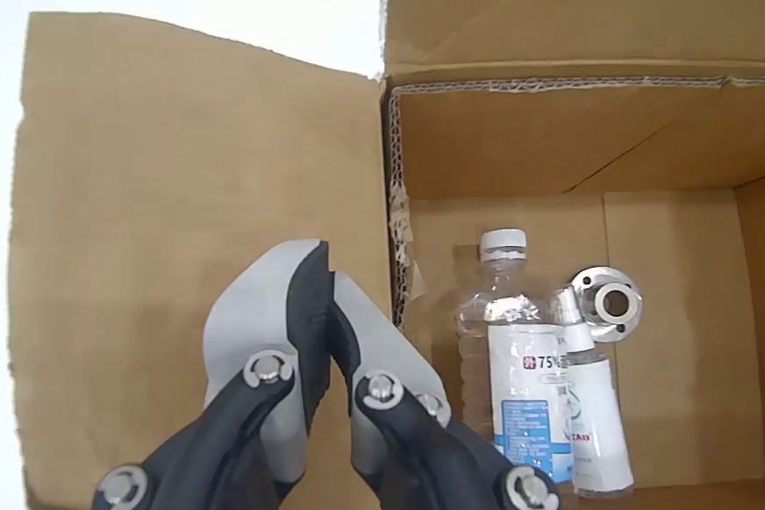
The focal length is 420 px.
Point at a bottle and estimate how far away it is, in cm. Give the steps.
Location: (509, 336)
Endpoints: (462, 361), (563, 354)
Apparent size = √((563 - 462)² + (361 - 354)²) = 101 px
Physical size ≈ 6.0 cm
Distance from the camera = focal length · physical size / apparent size = 420 · 6.0 / 101 = 25.0 cm
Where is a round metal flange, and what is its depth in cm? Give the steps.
Location: (611, 301)
Endpoints: (593, 267), (626, 335)
Apparent size = √((626 - 593)² + (335 - 267)²) = 76 px
Physical size ≈ 5.5 cm
Distance from the camera = focal length · physical size / apparent size = 420 · 5.5 / 76 = 30.4 cm
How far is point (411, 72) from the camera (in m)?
0.169
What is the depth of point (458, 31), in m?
0.156
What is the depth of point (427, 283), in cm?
31.3
